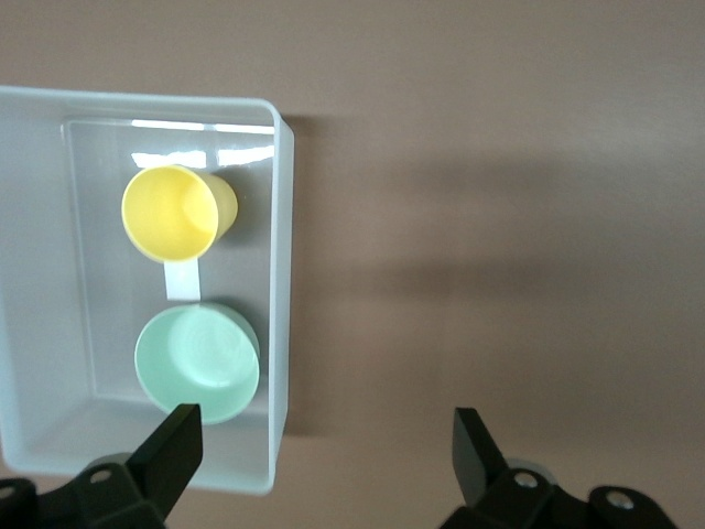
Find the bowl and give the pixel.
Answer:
(199,365)

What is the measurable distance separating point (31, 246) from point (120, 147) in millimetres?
120

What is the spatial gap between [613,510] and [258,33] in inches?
15.97

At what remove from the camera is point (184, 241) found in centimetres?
37.5

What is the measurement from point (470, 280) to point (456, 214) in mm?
65

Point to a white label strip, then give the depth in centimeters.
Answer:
[182, 281], 43.0 centimeters

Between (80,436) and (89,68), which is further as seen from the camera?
(80,436)

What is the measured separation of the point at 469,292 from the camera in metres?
0.413

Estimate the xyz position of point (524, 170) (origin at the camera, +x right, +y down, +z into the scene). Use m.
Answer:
(0.153, -0.089, 0.384)

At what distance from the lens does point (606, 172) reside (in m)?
0.380

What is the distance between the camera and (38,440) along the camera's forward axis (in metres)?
0.400

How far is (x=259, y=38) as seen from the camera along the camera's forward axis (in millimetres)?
372

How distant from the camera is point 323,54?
0.372 m

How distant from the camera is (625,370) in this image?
1.384ft

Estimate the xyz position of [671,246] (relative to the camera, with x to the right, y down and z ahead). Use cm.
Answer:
(29.2, -2.1, 39.2)

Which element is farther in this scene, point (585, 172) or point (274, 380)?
point (585, 172)

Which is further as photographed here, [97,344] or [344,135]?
[97,344]

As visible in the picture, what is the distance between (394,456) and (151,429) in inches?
10.09

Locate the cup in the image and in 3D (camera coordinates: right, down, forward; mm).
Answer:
(177,213), at (-162, -51, 388)

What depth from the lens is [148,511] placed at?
8.5cm
